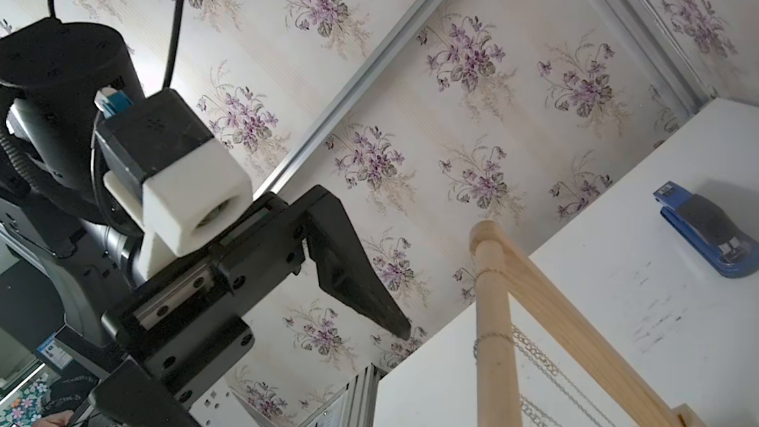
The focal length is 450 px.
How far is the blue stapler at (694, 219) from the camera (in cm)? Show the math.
True size: about 13.0 cm
Edge pixels: (659, 187), (754, 272)
Apparent size = sqrt((754 - 659)^2 + (272 - 187)^2) = 127 px
Distance from the camera = focal length * true size / apparent size = 450 * 13.0 / 127 = 46.1 cm
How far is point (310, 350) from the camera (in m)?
0.956
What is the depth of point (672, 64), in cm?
68.2
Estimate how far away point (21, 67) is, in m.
0.215
